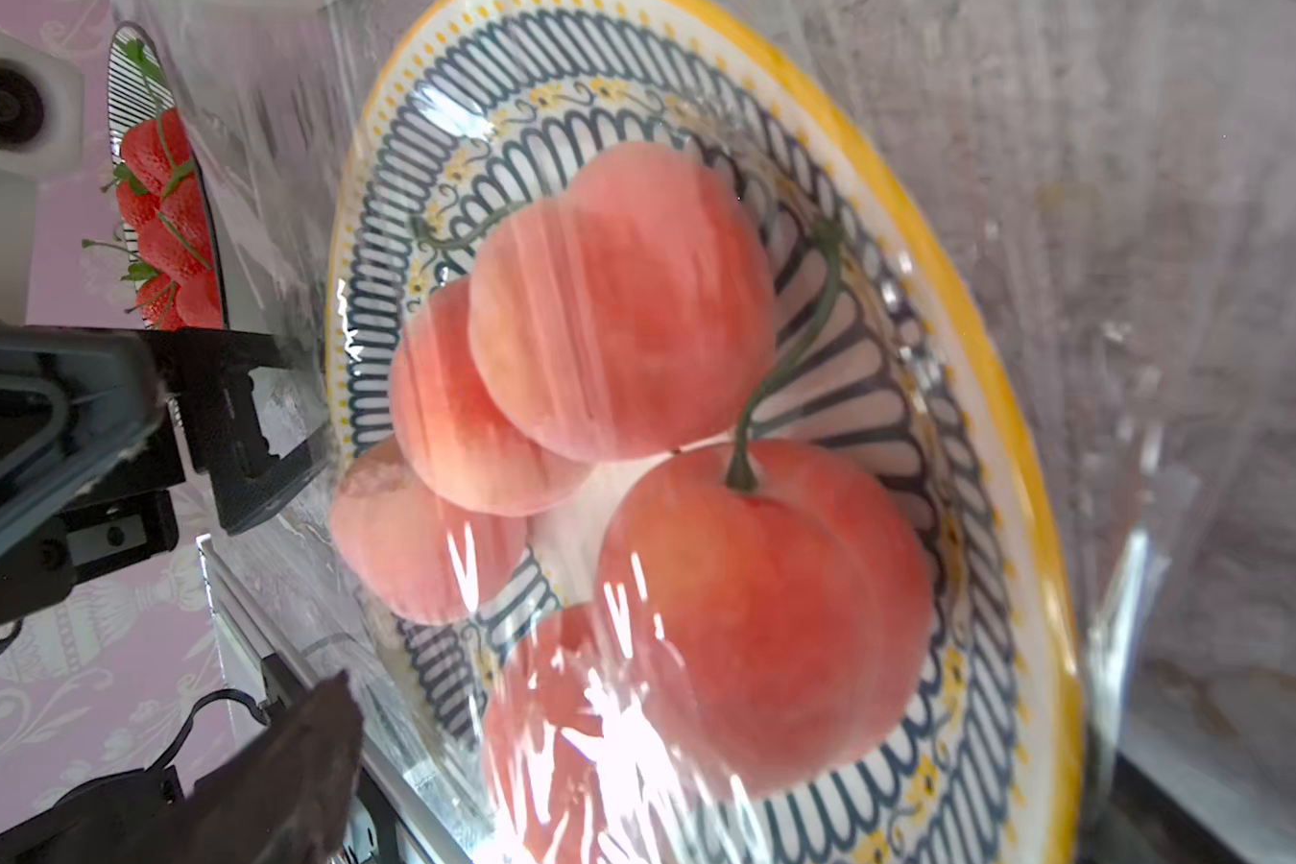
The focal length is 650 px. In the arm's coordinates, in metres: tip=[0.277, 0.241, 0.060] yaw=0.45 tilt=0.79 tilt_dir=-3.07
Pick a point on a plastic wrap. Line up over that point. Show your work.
Plastic wrap: at (1103, 43)
Going straight down, the gripper lands at: (840, 577)
Gap right in the picture ≈ 0.035 m
Gap up in the picture ≈ 0.089 m
Picture right, in the arm's axes = (cos(yaw), sin(yaw)) = (cos(0.45), sin(0.45)) = (0.900, 0.435)
Picture up, in the arm's axes = (-sin(yaw), cos(yaw)) = (-0.435, 0.900)
Move = gap right · picture right + gap up · picture up = 0.035 · (0.900, 0.435) + 0.089 · (-0.435, 0.900) = (-0.007, 0.095) m
Target = tip + move = (0.277, 0.241) + (-0.007, 0.095) = (0.270, 0.336) m
Distance to move = √((-0.007)² + 0.095²) = 0.095 m
Lined up before moving (within 0.02 m)? 0.095 ≥ 0.02, so no
